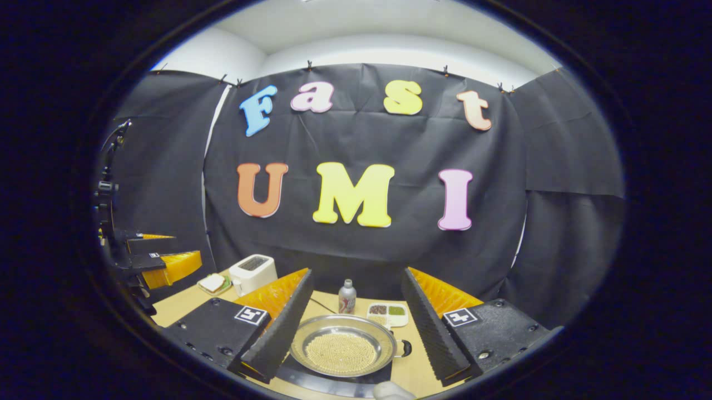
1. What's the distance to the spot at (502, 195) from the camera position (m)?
Approx. 0.625 m
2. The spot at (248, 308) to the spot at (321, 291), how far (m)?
Approx. 0.891 m
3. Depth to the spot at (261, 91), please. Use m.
Approx. 0.822 m
